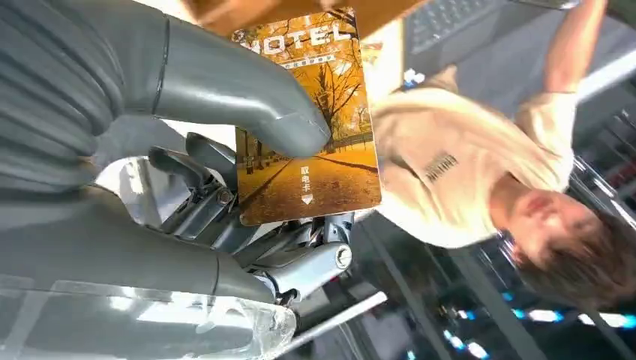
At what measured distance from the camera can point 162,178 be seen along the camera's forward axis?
1.684 meters
